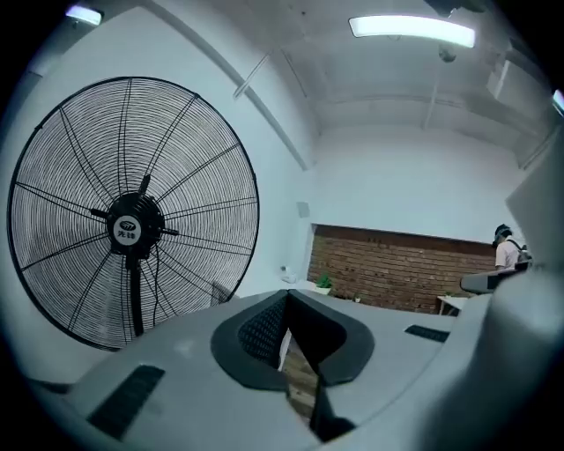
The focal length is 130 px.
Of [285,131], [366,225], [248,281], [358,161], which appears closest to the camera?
[248,281]

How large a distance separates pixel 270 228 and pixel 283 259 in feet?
1.481

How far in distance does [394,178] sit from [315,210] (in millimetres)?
1090

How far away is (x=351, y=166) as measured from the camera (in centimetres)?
157.3

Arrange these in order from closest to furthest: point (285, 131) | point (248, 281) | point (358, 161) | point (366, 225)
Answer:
point (248, 281) < point (285, 131) < point (366, 225) < point (358, 161)

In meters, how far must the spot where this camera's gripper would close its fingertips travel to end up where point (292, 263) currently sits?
1.584

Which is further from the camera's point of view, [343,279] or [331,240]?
[331,240]

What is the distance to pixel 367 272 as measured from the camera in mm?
1368

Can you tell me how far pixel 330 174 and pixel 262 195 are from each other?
111.1 centimetres

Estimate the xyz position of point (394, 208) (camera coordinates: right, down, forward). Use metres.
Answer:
(1.266, -0.200, 1.251)

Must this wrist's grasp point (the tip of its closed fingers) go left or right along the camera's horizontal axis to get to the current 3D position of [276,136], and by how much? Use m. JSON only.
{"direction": "left", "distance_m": 0.072}

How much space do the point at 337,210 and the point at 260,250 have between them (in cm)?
104.6

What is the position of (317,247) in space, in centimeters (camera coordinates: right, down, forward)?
(46.3, 29.7, 173.4)

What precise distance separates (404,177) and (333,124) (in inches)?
53.09

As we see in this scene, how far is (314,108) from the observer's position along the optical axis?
61.78 inches

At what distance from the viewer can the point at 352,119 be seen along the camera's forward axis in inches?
61.73

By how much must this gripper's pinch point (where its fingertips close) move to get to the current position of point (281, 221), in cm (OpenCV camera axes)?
(-2.3, -9.7, 125.4)

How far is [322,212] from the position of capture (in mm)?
1640

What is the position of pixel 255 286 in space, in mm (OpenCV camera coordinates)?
(-234, 513, 1047)

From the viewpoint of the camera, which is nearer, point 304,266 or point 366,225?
point 366,225

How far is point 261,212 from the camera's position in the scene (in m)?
1.082

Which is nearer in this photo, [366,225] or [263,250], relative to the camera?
[263,250]

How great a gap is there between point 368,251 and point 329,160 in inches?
52.32

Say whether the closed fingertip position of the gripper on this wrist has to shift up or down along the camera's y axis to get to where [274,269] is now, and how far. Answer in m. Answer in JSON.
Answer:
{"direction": "down", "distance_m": 0.403}

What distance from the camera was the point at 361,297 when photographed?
1.329 meters

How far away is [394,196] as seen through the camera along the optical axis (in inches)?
49.91

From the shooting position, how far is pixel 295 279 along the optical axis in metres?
1.114
